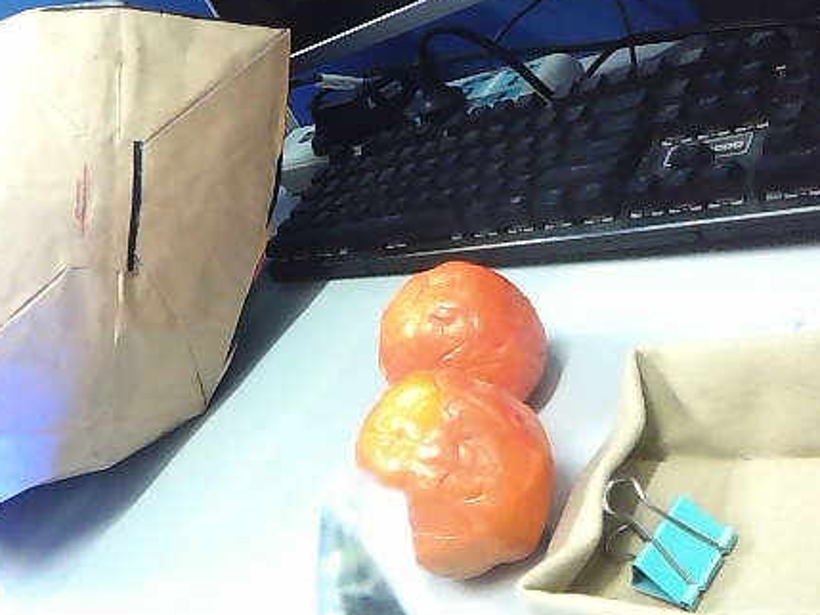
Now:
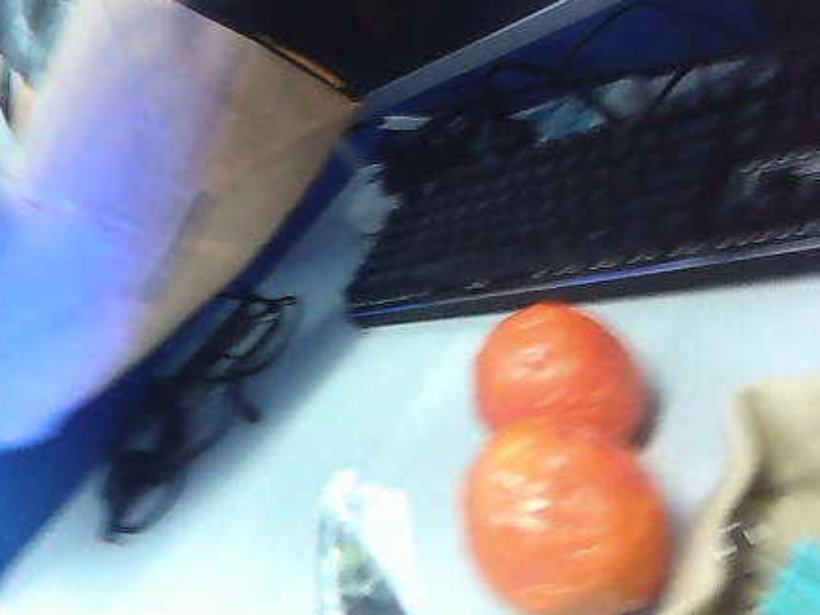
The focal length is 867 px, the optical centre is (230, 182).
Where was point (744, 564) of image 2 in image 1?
[630, 516]
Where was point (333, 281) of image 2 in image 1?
[259, 237]
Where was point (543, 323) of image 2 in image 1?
[453, 280]
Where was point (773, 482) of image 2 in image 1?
[663, 440]
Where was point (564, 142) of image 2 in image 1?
[493, 111]
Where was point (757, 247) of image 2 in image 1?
[669, 218]
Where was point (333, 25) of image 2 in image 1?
out of view
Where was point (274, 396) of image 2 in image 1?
hidden
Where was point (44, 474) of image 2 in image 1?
out of view
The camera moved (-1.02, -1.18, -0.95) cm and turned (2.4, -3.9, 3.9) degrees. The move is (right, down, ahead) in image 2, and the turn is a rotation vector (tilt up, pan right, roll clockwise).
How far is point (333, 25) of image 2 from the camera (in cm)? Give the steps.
In image 1: out of view, so can't triangulate
Depth by eye ≈ 63.0 cm
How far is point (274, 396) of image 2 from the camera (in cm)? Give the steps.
In image 1: hidden, so can't triangulate
Depth by eye ≈ 67.6 cm
